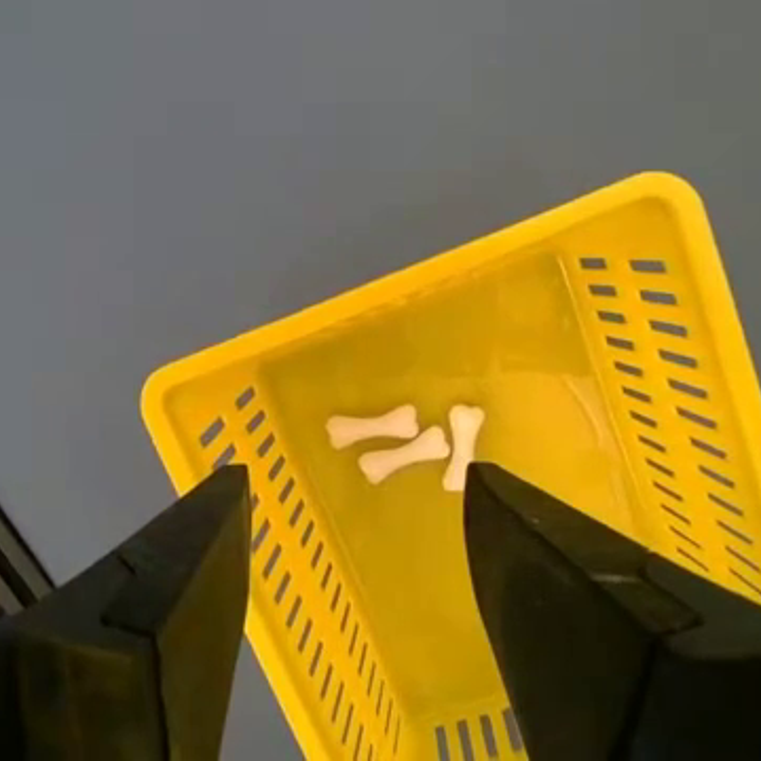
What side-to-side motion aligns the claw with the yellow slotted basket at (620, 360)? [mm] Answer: right 70
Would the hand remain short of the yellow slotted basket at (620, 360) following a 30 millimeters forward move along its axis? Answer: Yes
